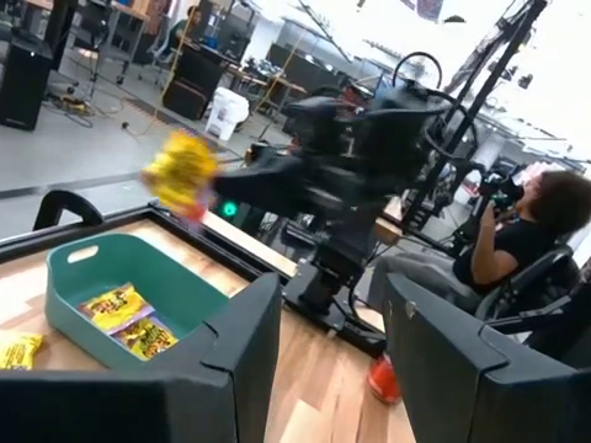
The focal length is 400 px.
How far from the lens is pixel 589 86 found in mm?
4269

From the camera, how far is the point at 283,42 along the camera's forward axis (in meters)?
5.156

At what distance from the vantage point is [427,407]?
77 mm

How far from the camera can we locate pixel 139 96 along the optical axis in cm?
555.7

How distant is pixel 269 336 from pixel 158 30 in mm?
6141

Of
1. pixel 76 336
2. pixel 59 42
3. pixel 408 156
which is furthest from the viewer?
pixel 59 42

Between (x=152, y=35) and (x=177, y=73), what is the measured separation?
58.6 centimetres

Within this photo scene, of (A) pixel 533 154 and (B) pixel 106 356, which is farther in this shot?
(A) pixel 533 154

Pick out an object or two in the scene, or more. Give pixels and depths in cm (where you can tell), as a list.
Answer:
- carried packet [181,171]
- green tray [176,293]: 53.8 cm
- seated person [522,243]

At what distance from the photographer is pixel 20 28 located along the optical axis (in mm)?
3269

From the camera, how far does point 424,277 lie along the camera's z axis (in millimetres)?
1969

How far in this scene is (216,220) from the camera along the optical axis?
3.002 ft

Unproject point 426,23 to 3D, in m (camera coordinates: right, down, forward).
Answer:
(1.585, -2.386, 4.791)

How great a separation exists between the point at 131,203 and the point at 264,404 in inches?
116.90

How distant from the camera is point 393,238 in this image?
1697 millimetres

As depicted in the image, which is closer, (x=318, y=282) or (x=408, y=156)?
(x=408, y=156)

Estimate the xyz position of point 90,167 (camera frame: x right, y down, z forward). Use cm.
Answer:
(-154.5, -40.3, 301.2)
